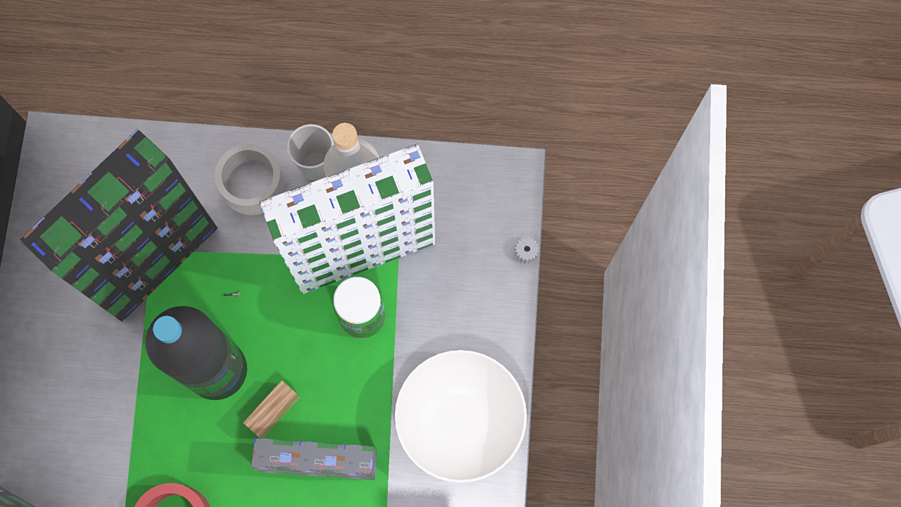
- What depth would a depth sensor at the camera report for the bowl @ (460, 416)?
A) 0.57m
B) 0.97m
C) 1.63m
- C)
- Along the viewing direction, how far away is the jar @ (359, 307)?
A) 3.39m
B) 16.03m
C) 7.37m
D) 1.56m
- D)
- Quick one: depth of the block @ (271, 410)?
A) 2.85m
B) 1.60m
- B)
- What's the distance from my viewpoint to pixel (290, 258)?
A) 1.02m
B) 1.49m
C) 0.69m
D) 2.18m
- B)
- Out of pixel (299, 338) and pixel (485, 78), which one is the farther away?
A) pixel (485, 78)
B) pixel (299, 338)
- A)
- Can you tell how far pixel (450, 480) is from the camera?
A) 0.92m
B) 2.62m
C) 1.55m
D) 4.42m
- C)
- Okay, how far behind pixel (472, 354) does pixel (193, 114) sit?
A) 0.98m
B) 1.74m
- A)
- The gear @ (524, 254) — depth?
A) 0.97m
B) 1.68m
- B)
